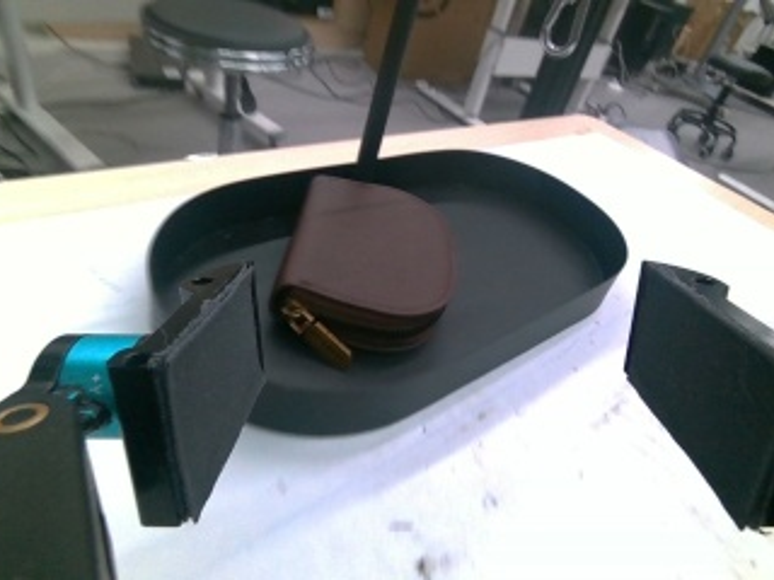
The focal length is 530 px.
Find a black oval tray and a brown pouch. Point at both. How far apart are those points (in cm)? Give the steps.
Black oval tray: pixel (540, 242), depth ~ 37.2 cm
Brown pouch: pixel (366, 281), depth ~ 24.7 cm
Gap across the image ~ 11.9 cm
Depth gap = 37.2 - 24.7 = 12.5 cm
Total distance = sqrt(gap across the image**2 + depth gap**2) = sqrt(11.9**2 + 12.5**2) = 17.3 cm
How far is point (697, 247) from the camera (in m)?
0.428
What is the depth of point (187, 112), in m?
1.794
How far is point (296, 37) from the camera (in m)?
1.018
